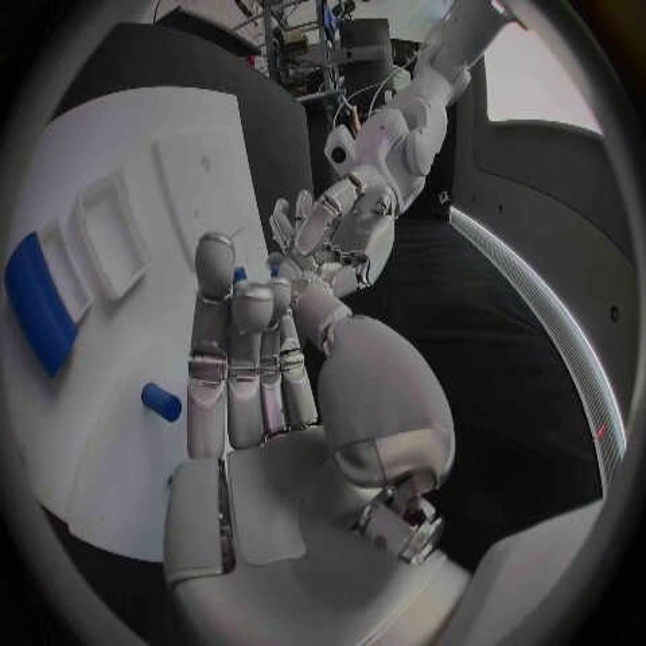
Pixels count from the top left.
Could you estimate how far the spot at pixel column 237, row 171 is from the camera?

Estimated at 21.0 centimetres.

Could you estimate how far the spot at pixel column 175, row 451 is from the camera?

Estimated at 12.9 centimetres.

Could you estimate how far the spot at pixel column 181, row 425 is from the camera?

Estimated at 14.1 centimetres.

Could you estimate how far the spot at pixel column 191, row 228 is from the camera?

Estimated at 14.9 centimetres.

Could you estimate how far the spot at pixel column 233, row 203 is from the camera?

Estimated at 21.1 centimetres.

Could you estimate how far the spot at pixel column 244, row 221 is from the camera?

Estimated at 24.1 centimetres.

